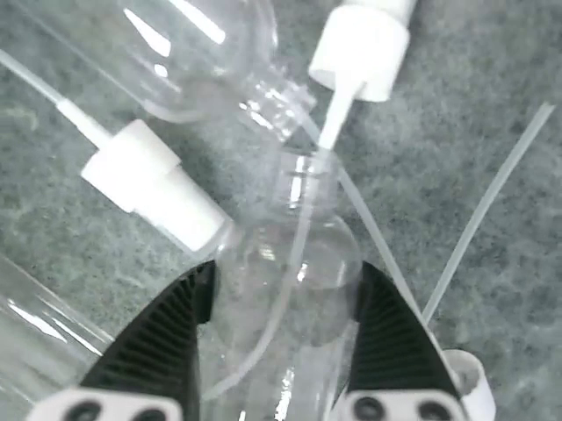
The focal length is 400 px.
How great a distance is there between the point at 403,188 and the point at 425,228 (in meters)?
0.018

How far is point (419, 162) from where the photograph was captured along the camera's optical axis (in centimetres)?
14.7

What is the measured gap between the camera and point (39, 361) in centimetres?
17.4

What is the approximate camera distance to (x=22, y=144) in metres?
0.150

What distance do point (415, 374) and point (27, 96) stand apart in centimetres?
15.4

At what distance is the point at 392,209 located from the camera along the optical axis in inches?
6.00

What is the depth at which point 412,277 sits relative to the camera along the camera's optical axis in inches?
6.28

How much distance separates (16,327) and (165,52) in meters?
0.132

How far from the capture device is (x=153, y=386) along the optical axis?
8.3cm

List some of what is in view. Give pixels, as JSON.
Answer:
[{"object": "clear bottle", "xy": [285, 325]}]

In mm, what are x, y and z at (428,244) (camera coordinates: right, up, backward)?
(58, -14, -155)

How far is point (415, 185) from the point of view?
0.150 m

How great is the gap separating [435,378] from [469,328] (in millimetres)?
90

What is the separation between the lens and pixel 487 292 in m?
0.157

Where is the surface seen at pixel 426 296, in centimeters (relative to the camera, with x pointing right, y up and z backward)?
(6.0, -3.5, -16.1)
